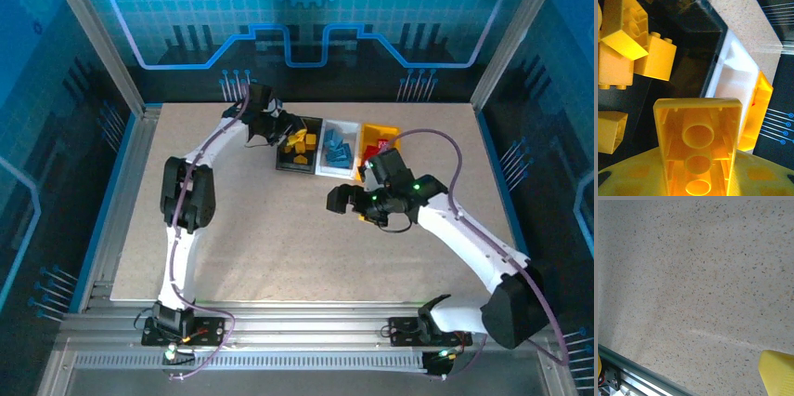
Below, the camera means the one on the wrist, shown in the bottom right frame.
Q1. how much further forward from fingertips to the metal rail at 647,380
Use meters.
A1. 0.182

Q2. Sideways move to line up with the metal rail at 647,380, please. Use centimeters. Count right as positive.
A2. -7.0

